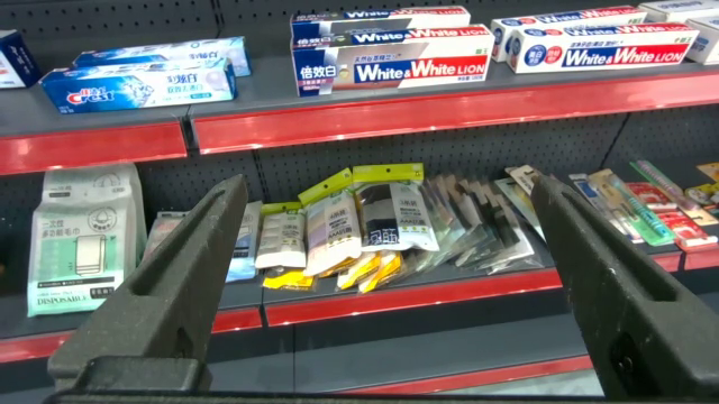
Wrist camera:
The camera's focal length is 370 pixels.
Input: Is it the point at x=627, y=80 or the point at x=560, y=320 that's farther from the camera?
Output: The point at x=560, y=320
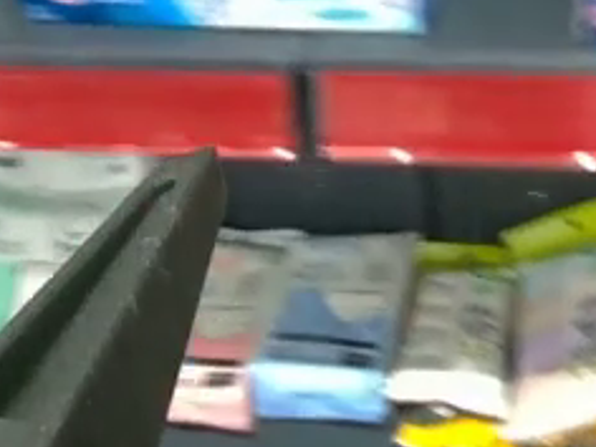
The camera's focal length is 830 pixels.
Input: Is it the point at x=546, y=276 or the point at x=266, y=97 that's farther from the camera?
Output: The point at x=546, y=276
